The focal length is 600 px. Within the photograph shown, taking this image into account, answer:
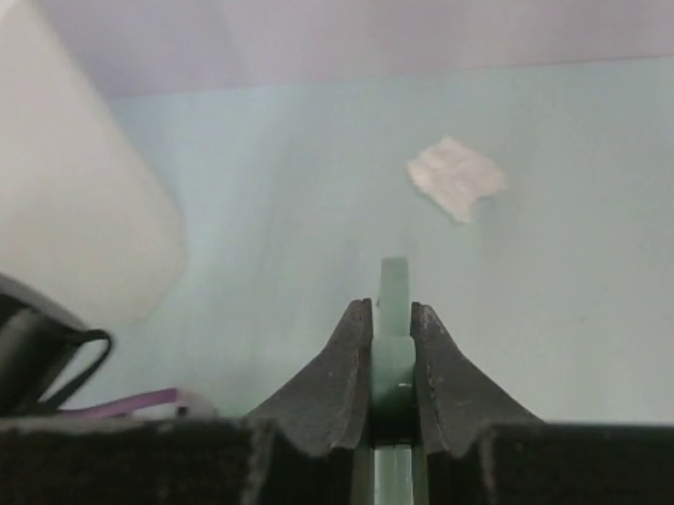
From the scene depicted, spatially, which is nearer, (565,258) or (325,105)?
(565,258)

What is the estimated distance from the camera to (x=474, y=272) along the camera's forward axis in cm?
51.7

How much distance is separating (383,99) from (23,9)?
0.362m

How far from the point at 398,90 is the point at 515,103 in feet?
0.438

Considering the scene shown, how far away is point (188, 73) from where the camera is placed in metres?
0.744

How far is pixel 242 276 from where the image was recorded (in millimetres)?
592

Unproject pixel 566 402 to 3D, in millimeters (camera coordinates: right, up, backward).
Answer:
(175, -114, -435)

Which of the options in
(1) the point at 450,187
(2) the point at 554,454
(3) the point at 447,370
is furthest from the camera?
(1) the point at 450,187

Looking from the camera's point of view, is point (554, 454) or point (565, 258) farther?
point (565, 258)

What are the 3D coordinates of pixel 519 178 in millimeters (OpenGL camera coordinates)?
(176, 71, -555)

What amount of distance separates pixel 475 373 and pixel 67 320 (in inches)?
10.10

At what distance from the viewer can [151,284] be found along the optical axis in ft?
1.916

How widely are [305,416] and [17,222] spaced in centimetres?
43.4

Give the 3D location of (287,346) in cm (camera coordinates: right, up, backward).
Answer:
(-4.2, -8.4, -53.6)

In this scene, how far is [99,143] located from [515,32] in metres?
0.411

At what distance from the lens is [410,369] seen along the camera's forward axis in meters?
0.107

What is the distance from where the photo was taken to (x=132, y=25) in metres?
0.696

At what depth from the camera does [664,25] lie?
1.809ft

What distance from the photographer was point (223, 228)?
24.96 inches

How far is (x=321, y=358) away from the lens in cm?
10.7

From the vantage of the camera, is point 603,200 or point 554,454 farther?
point 603,200

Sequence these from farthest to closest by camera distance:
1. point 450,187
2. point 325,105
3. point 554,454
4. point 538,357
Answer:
point 325,105, point 450,187, point 538,357, point 554,454
